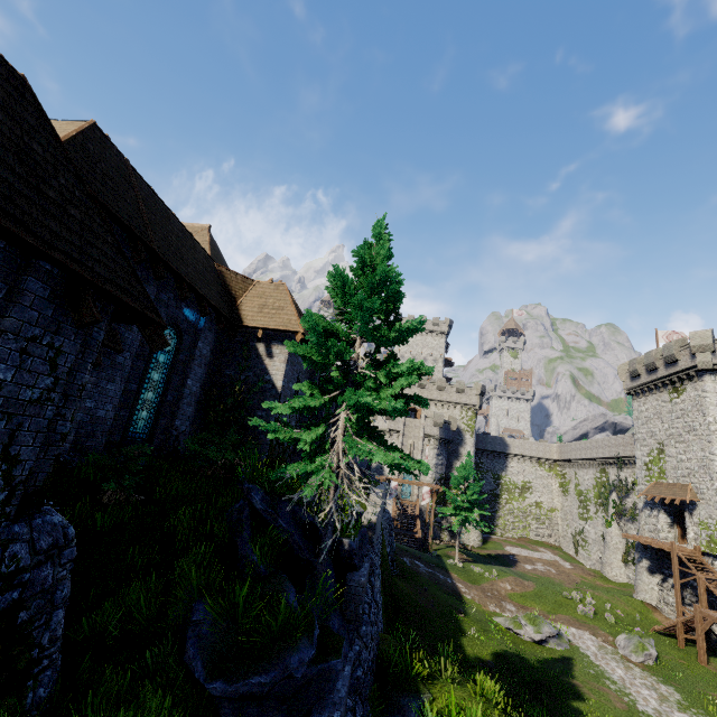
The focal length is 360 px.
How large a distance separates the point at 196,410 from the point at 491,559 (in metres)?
42.5

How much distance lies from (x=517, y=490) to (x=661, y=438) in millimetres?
30225

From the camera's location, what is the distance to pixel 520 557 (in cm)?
4562

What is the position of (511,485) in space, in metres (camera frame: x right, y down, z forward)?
(25.58, 21.27, 59.97)

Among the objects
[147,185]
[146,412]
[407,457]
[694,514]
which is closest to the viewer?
[407,457]

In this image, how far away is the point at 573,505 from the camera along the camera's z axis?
53875mm

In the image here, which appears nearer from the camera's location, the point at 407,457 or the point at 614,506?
the point at 407,457

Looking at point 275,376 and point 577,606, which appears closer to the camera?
point 275,376

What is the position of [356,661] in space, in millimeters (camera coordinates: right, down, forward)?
(-38, 6875, 8133)

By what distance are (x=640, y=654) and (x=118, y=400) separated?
31522 mm

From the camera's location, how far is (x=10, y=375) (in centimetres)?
441

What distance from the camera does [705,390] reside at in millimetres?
29062

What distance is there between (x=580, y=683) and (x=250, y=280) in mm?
26317

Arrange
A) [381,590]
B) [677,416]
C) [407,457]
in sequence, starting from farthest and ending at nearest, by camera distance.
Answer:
1. [677,416]
2. [381,590]
3. [407,457]

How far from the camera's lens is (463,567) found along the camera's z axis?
35594mm

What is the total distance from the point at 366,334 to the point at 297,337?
6.31m

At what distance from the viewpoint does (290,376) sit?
626 inches

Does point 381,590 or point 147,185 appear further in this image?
point 381,590

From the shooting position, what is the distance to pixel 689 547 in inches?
1121

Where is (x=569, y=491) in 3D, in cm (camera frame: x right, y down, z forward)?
(3264, 2052, 5541)

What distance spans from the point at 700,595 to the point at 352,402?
33440 millimetres

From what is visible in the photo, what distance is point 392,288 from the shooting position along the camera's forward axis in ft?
31.8

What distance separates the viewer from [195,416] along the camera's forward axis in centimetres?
1420
